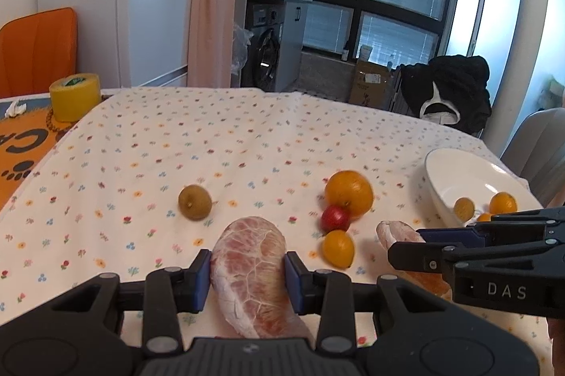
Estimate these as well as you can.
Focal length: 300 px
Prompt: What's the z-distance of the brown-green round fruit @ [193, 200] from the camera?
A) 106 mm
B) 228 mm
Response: B

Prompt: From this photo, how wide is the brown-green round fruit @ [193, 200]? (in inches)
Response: 1.0 in

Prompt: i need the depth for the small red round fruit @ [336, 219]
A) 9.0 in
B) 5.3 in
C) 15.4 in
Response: A

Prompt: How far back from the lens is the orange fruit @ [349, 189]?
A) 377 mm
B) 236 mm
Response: B

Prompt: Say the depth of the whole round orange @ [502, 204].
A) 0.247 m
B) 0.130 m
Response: A

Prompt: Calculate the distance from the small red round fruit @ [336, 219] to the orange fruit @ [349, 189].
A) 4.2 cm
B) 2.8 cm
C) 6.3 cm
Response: B

